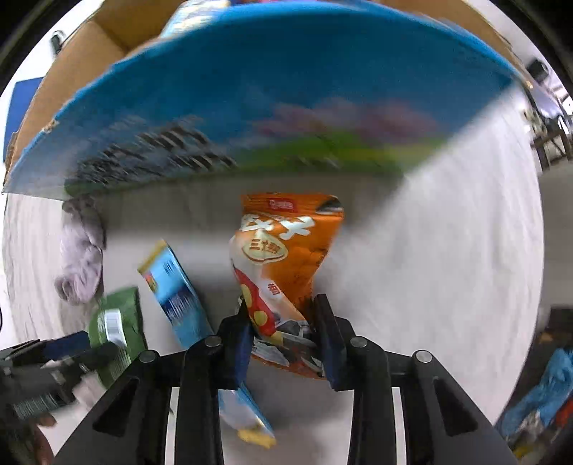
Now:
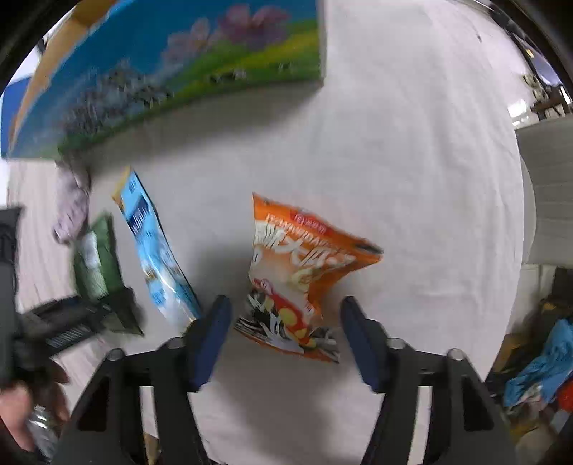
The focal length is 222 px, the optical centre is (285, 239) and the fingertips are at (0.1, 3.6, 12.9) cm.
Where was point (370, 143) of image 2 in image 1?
[444, 253]
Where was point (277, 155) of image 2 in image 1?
[358, 265]
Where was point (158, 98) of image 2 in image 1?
[214, 165]
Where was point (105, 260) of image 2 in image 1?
[133, 342]
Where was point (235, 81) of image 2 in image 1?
[321, 166]
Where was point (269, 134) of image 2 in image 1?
[350, 237]
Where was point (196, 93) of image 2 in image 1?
[264, 168]
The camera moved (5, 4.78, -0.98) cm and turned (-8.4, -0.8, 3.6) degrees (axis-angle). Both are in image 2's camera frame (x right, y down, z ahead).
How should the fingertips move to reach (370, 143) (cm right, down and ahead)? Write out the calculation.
In image 1: (444, 253)
Lens distortion: too large to triangulate
Estimated depth ≈ 12.7 cm
Right of the camera ≈ 5.5 cm
Down from the camera ≈ -6.3 cm
From the fingertips = (right, down, depth) - fingertips = (5.5, -6.3, 12.7) - (0.1, 3.6, 12.9) = (5.4, -9.9, -0.2) cm
Would the fingertips close on that exact spot? no
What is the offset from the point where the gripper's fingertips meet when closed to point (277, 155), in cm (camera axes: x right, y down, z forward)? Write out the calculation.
In image 1: (358, 265)
Lens distortion: small
Corrected for the turn = (358, 265) rotated by (8.4, 0.8, -3.6) degrees = (362, 228)
Parallax in x = 362 - 277 = 85 px
Pixels from centre = 362 - 285 = 77 px
Depth = (focal length · move right - pixels from centre · move ahead) / parallax = (222 · 5 - 77 · (-0.98)) / 85 = (1110 - (-75.46)) / 85 = 1185.46 / 85 = 13.9 cm
Right of the camera ≈ -0.5 cm
Down from the camera ≈ -5.6 cm
From the fingertips = (right, down, depth) - fingertips = (-0.5, -5.6, 13.9) - (0.1, 3.6, 12.9) = (-0.6, -9.2, 1.0) cm
Would the fingertips close on that exact spot? no
